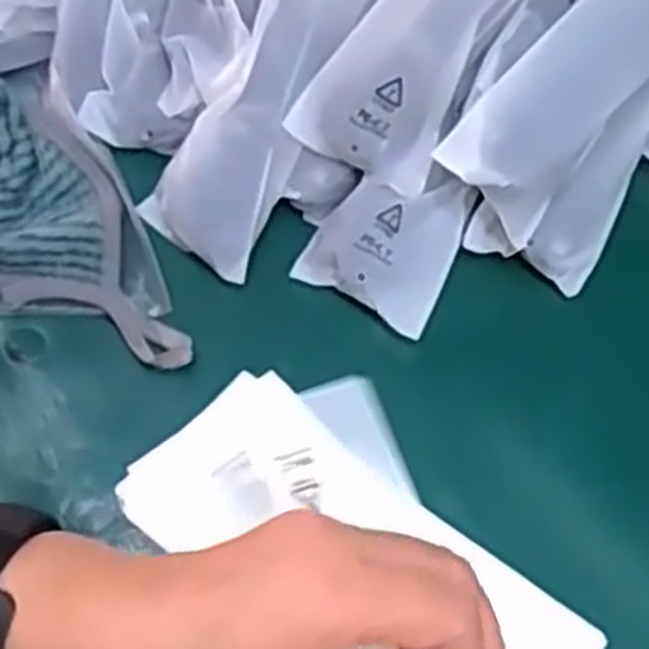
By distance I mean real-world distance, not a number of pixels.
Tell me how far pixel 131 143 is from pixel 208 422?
0.448 feet

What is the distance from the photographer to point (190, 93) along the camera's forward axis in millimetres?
448

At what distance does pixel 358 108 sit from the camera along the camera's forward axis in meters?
0.413

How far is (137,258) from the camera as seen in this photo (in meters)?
0.438

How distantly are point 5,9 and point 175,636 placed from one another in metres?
0.304

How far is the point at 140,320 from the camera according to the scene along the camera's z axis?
0.426m

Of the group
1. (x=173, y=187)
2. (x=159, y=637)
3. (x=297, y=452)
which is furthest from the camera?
(x=173, y=187)

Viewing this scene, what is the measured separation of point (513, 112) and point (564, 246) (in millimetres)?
61

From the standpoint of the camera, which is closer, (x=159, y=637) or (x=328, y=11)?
(x=159, y=637)

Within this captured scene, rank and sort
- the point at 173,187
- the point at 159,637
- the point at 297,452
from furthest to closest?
the point at 173,187, the point at 297,452, the point at 159,637

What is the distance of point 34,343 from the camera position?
423 mm

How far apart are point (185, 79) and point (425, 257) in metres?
0.130

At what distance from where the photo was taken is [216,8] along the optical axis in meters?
0.437

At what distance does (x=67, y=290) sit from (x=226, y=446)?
0.096 meters

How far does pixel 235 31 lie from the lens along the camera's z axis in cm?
43.4

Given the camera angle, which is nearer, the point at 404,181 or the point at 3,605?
the point at 3,605

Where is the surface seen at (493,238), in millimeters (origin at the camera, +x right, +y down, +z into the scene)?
(72, -36, 433)

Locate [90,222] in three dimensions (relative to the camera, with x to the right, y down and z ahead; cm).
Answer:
(-9.5, -4.2, 42.6)

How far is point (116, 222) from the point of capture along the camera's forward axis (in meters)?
0.431

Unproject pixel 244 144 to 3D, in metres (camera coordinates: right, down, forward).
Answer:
(-0.033, -0.075, 0.430)

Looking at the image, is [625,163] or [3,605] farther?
[625,163]

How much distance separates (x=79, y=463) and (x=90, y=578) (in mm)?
100

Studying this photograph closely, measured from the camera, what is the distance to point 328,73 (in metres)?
0.421
